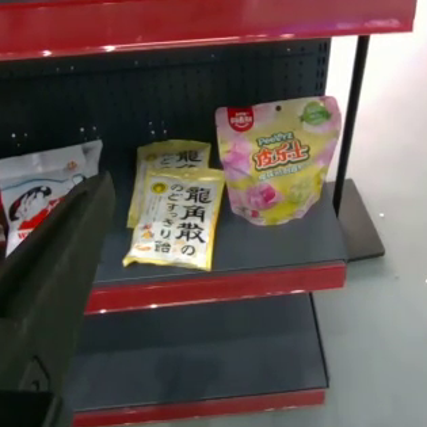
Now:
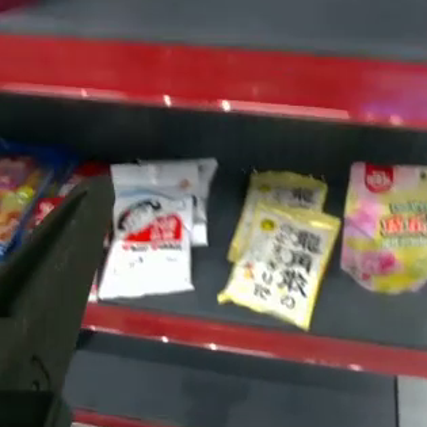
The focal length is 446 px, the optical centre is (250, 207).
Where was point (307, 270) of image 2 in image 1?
[201, 219]
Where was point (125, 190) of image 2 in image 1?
[12, 182]
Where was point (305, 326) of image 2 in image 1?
[207, 267]
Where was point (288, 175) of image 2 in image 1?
[172, 142]
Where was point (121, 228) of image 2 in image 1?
[14, 219]
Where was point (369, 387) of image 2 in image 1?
[294, 323]
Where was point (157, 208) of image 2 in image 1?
[48, 192]
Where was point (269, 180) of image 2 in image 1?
[154, 150]
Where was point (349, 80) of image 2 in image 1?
[161, 10]
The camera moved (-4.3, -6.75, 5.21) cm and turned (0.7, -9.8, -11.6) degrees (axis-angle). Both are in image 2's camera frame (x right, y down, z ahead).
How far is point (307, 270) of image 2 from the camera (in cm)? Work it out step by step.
Same point in image 1: (201, 219)
Lens distortion: small
Without the rotation = (201, 219) rotated by (-0.7, 9.8, 11.6) degrees = (275, 222)
Shift in y = 222 − 270 = -48 px
Pixels from centre = 222 − 207 = 15 px
Depth = (focal length × move down − pixels from centre × move ahead) ÷ shift = (446 × (-6.75) − 15 × 5.21) ÷ (-48) = (-3010.5 − 78.15) ÷ (-48) = -3088.65 ÷ (-48) = 64.3 cm
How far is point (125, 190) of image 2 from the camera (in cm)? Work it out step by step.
Same point in image 1: (12, 182)
Lens distortion: small
Without the rotation = (12, 182) rotated by (-0.7, 9.8, 11.6) degrees = (111, 152)
Shift in y = 152 − 190 = -38 px
Pixels from centre = 152 − 207 = -55 px
Depth = (focal length × move down − pixels from centre × move ahead) ÷ shift = (446 × (-6.75) − (-55) × 5.21) ÷ (-38) = (-3010.5 − (-286.55)) ÷ (-38) = -2723.95 ÷ (-38) = 71.7 cm
